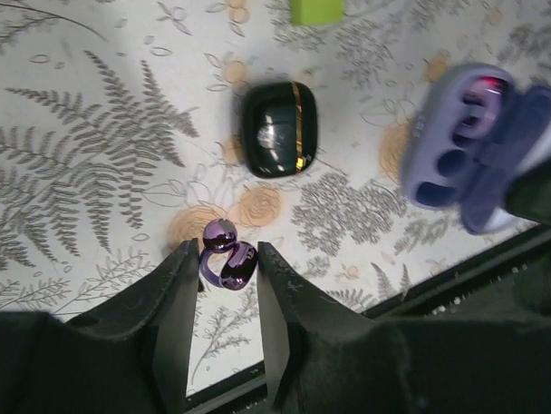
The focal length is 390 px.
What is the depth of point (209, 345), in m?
0.27
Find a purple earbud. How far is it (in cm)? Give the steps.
Position in the image: (485, 92)
Opposite edges: (472, 138), (490, 77)
Apparent span = sqrt((490 - 472)^2 + (138 - 77)^2) = 64 px
True span ≈ 2.3 cm
Depth = focal length * true span / apparent span = 390 * 2.3 / 64 = 14.0 cm
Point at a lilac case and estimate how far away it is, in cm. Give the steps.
Position in the image: (460, 169)
Opposite edges: (450, 206), (515, 88)
Apparent span = sqrt((515 - 450)^2 + (206 - 88)^2) = 135 px
True span ≈ 5.0 cm
Depth = focal length * true span / apparent span = 390 * 5.0 / 135 = 14.4 cm
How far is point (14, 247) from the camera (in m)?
0.22
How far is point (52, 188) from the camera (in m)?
0.21
